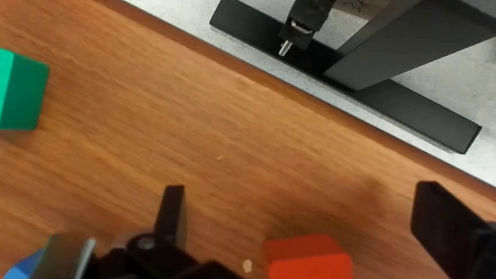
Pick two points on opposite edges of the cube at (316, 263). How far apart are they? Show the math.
Actual size ~ 2.9 cm
Opposite edges: (264, 268), (351, 260)
Size in pixels = sqrt((351 - 264)**2 + (268 - 260)**2) = 87 px
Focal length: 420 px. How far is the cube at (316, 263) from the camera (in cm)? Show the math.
Distance from the camera = focal length * actual size / size in pixels = 420 * 2.9 / 87 = 14.0 cm
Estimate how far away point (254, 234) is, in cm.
17.7
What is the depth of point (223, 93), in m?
0.18
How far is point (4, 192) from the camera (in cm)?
18.2
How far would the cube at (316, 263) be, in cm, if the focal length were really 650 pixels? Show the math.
Distance from the camera = focal length * actual size / size in pixels = 650 * 2.9 / 87 = 21.7 cm
